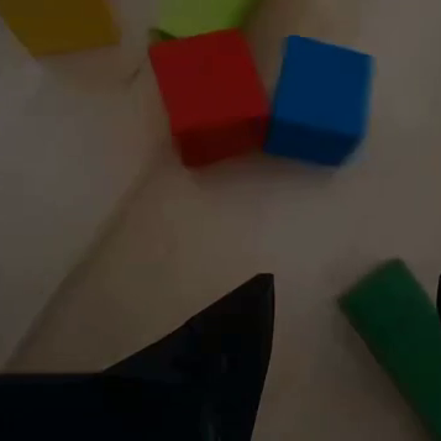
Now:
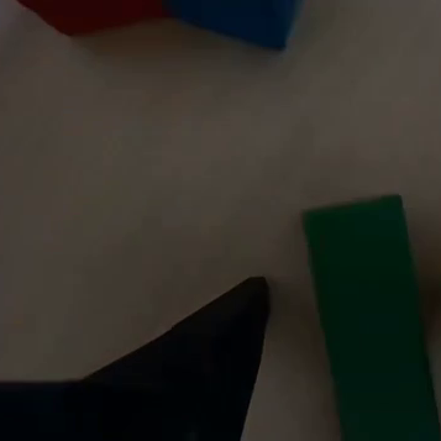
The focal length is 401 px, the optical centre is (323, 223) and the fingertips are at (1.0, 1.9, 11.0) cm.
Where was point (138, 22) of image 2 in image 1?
[238, 157]
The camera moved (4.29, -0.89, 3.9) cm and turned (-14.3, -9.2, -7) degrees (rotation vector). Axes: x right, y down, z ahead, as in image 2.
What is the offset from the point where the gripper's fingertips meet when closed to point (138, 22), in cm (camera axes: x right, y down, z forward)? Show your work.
Match in image 1: (238, 157)
Lens distortion: small
Without the rotation = (238, 157) rotated by (14.3, 9.2, 7) degrees = (315, 43)
Disparity in x = 315 − 138 = 177 px
Pixels from centre = 315 − 323 = -8 px
Depth = (focal length × move right − pixels from centre × move ahead) / disparity = (401 × 4.29 − (-8) × 3.9) / 177 = (1720.29 − (-31.2)) / 177 = 1751.49 / 177 = 9.9 cm
Right of the camera = (x − centre x) × depth / focal length = (138 − 323) × 9.9 / 401 = -4.6 cm
Down from the camera = (y − centre y) × depth / focal length = (22 − 223) × 9.9 / 401 = -5.0 cm
Offset = (right, down, depth) − fingertips = (-4.6, -5.0, 9.9) − (1.0, 1.9, 11.0) = (-5.6, -6.9, -1.1) cm
If I closed now, would that point be between the fingertips? no
